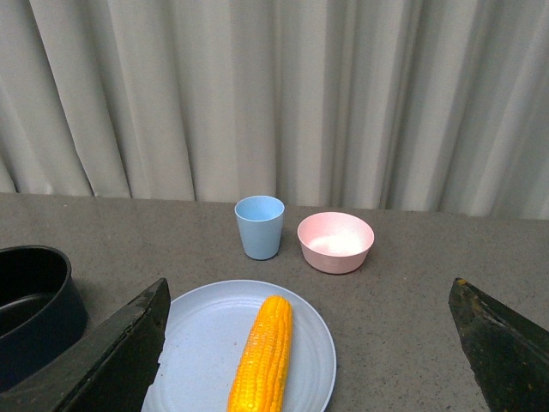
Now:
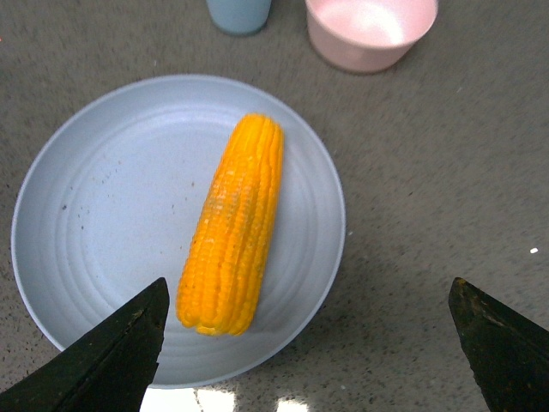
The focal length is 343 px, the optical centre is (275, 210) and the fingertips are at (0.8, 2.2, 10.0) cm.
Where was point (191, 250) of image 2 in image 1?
[237, 371]
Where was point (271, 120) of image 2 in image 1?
[283, 298]
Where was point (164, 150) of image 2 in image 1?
[216, 325]
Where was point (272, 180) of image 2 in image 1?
[286, 329]
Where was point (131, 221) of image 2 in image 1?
[194, 369]
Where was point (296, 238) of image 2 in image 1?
[306, 375]
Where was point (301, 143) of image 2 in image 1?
[303, 313]
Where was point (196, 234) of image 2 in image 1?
[240, 362]
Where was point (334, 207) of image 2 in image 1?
[328, 348]
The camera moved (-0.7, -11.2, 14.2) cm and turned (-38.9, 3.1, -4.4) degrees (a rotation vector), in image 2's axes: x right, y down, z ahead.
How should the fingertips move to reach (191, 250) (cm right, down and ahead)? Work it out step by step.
Same point in image 1: (237, 371)
Lens distortion: small
Corrected for the turn = (237, 371) rotated by (38.9, -3.1, 4.4) degrees = (218, 123)
Shift in y = 123 − 250 = -127 px
Pixels from centre = 123 − 210 = -87 px
Depth = (focal length × move down − pixels from centre × move ahead) / shift = (343 × (-11.2) − (-87) × 14.2) / (-127) = (-3841.6 − (-1235.4)) / (-127) = -2606.2 / (-127) = 20.5 cm
Right of the camera = (x − centre x) × depth / focal length = (191 − 275) × 20.5 / 343 = -5.0 cm
Down from the camera = (y − centre y) × depth / focal length = (250 − 210) × 20.5 / 343 = 2.4 cm
From the fingertips = (right, down, depth) − fingertips = (-5.0, 2.4, 20.5) − (0.8, 2.2, 10.0) = (-5.8, 0.2, 10.5) cm
Between the fingers? no
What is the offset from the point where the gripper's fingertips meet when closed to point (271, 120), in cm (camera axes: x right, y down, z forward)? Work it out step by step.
Same point in image 1: (283, 298)
Lens distortion: small
Corrected for the turn = (283, 298) rotated by (38.9, -3.1, 4.4) degrees = (266, 53)
Shift in y = 53 − 120 = -67 px
Pixels from centre = 53 − 210 = -157 px
Depth = (focal length × move down − pixels from centre × move ahead) / shift = (343 × (-11.2) − (-157) × 14.2) / (-67) = (-3841.6 − (-2229.4)) / (-67) = -1612.2 / (-67) = 24.1 cm
Right of the camera = (x − centre x) × depth / focal length = (271 − 275) × 24.1 / 343 = -0.3 cm
Down from the camera = (y − centre y) × depth / focal length = (120 − 210) × 24.1 / 343 = -6.3 cm
From the fingertips = (right, down, depth) − fingertips = (-0.3, -6.3, 24.1) − (0.8, 2.2, 10.0) = (-1.1, -8.5, 14.1) cm
Between the fingers? no
